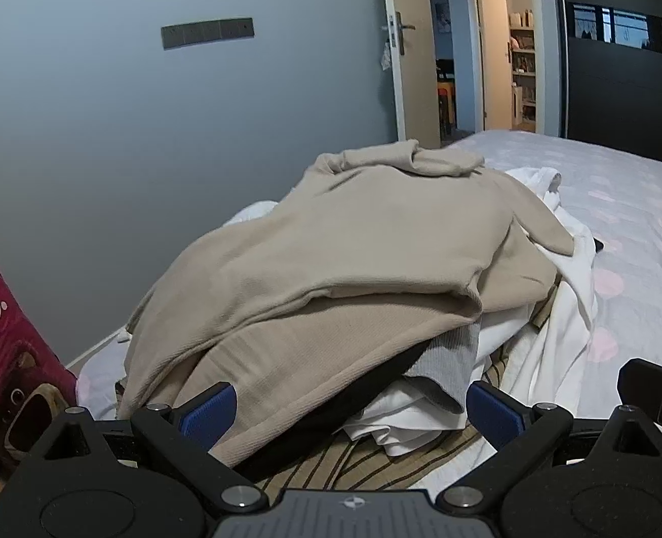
Q: What's the depth of the surface at column 558, row 336 in this frame?
A: The camera is 12.7 inches from the surface at column 558, row 336.
Q: Quick one: depth of the beige sweatshirt @ column 351, row 256?
A: It's about 11.0 inches away.
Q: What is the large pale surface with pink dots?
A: A bed
Q: How far is the white garment @ column 573, row 301 away from the striped fabric @ column 351, row 459?
A: approx 11.4 inches
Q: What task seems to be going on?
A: Sorting or picking up laundry
Q: Tell me the distance between the surface at column 59, row 297 and the beige sweatshirt @ column 351, row 256.
A: Somewhere around 49.7 inches.
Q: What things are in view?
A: Pile of clothes, bed, open door, wall switches, shelves, gripper, red item with a bear design
